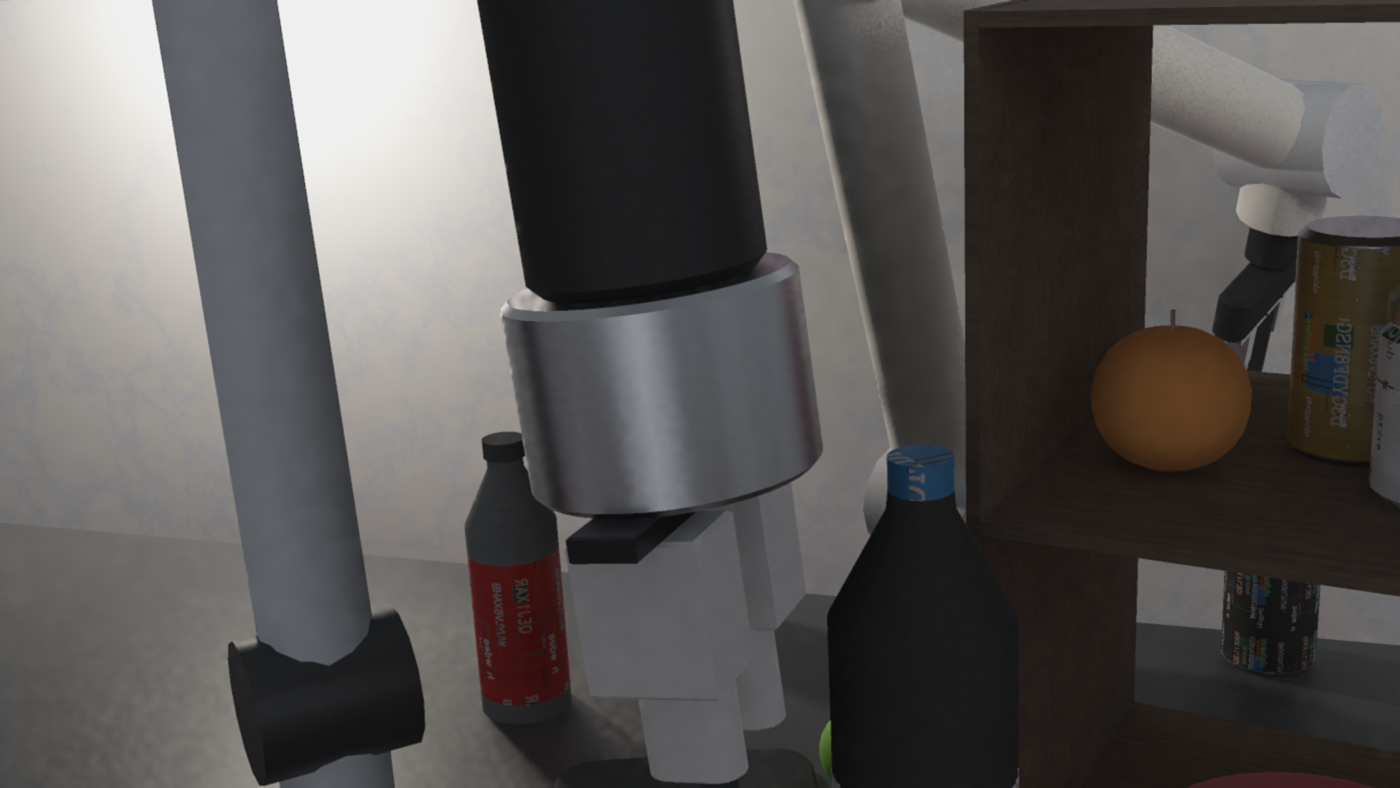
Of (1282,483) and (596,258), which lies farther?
(1282,483)

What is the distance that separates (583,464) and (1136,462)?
0.56 meters

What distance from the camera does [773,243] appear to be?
158.6 centimetres

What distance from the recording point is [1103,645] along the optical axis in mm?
1032

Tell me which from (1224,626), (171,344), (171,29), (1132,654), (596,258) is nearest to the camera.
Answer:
(596,258)

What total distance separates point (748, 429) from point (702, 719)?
71 millimetres

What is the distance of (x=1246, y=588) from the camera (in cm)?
115.0

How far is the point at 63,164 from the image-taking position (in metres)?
1.83

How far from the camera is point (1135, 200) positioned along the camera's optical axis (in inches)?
39.12

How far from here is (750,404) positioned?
34.1 cm

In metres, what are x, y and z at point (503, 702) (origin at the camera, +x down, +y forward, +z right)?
(0.220, 1.149, -0.140)

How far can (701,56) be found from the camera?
0.33 meters

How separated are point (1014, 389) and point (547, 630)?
1.471 ft

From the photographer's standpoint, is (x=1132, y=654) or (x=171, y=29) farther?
(x=1132, y=654)

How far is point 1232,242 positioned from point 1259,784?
614mm

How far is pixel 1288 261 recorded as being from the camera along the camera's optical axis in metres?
1.30

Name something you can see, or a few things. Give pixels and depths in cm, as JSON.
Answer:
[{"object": "bottle", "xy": [516, 591], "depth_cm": 112.2}]

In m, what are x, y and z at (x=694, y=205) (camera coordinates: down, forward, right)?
(-0.039, 0.336, -0.001)
